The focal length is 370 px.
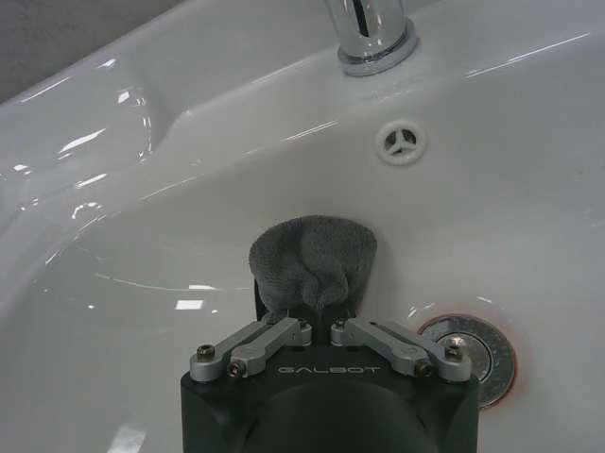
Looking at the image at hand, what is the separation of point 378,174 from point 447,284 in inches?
3.51

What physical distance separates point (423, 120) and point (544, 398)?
173 mm

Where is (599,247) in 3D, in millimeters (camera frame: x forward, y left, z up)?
(208, -173, -11)

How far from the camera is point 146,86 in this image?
300 mm

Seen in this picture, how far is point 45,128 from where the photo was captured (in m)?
0.34

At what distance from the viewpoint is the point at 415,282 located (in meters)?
0.25

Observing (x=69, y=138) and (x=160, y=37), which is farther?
(x=69, y=138)

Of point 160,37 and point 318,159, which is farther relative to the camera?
point 160,37

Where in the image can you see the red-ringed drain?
[475, 354]

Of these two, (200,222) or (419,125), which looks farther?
(200,222)

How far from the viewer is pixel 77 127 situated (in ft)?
1.08

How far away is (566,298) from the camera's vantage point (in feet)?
0.70

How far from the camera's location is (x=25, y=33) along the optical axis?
1.026 ft

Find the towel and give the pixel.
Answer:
[312,258]

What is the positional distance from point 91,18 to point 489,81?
0.31 meters

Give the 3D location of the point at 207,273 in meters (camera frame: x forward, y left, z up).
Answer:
(0.284, 0.069, -0.034)

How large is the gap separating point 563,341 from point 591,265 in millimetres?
47

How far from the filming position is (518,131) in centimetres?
19.6

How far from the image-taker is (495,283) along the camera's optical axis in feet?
0.76
